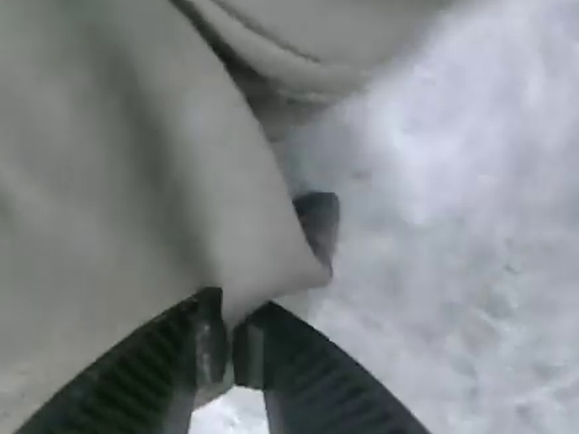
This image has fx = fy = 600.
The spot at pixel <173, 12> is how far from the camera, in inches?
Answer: 4.4 in.
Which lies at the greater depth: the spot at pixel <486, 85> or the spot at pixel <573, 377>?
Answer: The spot at pixel <573, 377>.
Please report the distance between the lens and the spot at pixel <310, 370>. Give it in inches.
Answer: 4.2 in.
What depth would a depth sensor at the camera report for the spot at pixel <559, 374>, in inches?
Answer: 6.0 in.
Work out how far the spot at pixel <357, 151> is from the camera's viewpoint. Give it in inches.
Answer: 5.0 in.
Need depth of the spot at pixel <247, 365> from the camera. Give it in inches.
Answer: 4.9 in.
